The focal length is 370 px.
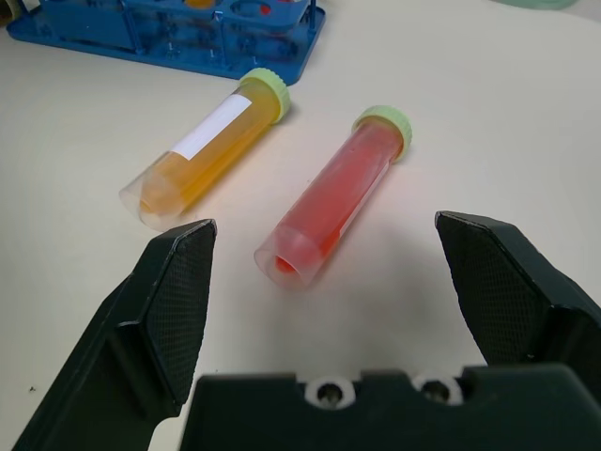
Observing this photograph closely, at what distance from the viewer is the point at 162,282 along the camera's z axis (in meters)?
0.067

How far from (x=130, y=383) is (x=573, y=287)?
0.251 feet

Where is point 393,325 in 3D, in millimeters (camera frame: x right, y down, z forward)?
(40, 43, 157)

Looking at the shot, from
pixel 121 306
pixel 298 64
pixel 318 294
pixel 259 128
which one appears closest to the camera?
pixel 121 306

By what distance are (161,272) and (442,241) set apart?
0.238ft

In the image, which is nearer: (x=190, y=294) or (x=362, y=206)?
(x=190, y=294)

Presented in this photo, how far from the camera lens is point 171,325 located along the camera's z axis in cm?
6.9

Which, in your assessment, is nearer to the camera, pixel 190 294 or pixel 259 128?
pixel 190 294

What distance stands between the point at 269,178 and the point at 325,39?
0.547ft

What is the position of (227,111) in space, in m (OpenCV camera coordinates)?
(-0.039, -0.063, 0.204)

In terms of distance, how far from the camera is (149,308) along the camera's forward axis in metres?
0.062

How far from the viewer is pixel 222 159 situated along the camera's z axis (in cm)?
19.5

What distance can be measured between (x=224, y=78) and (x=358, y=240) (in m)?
0.170

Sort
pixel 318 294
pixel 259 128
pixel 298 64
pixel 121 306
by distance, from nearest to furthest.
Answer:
1. pixel 121 306
2. pixel 318 294
3. pixel 259 128
4. pixel 298 64

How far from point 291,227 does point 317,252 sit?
16 mm

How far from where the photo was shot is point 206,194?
198 mm

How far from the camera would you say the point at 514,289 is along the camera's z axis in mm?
68

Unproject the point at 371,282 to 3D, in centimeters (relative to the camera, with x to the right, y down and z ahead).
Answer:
(3.3, 2.6, 17.0)

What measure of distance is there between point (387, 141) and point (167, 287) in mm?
159

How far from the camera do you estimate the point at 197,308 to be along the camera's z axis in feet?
0.276

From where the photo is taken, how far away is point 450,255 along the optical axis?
0.096 m

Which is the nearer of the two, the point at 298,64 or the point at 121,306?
the point at 121,306

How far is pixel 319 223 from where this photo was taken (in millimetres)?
164
